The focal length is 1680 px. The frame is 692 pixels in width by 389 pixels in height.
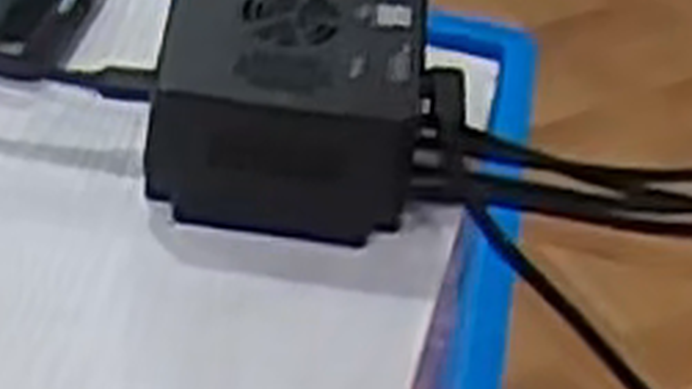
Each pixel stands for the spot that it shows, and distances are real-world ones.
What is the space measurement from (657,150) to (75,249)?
1382 millimetres

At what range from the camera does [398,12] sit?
51.0 centimetres

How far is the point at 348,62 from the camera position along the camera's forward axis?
0.491 metres

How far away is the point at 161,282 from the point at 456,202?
9.6 centimetres

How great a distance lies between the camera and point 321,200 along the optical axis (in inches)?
19.47

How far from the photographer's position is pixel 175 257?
488 millimetres

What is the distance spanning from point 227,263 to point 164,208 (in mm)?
27

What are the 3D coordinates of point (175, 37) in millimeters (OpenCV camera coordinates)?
(-48, -44, 472)

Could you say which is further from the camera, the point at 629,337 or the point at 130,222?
the point at 629,337

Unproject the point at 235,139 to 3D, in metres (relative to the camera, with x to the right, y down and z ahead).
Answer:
(-0.032, -0.016, 0.482)

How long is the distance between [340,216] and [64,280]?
8.3cm

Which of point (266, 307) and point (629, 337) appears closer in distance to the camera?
point (266, 307)

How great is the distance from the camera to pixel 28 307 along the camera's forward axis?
46.9cm

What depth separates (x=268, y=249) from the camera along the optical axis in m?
0.496

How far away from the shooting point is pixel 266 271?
491mm

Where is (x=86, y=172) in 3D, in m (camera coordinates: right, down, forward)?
(-0.080, -0.007, 0.512)

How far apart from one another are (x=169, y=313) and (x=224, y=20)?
8.7 cm

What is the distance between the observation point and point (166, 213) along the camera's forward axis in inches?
19.69

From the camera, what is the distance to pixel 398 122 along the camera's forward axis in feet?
1.565
